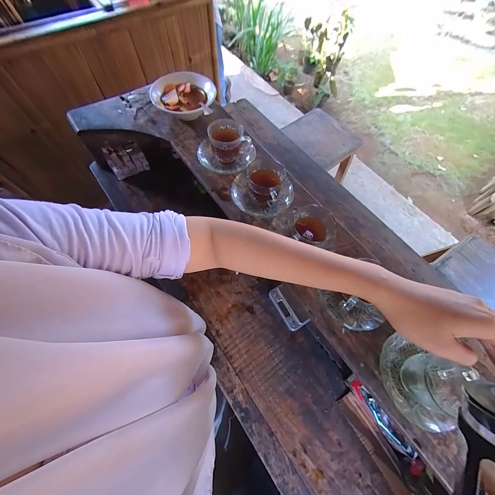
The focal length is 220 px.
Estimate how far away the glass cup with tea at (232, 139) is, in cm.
52.9
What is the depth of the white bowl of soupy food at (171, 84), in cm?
59.3
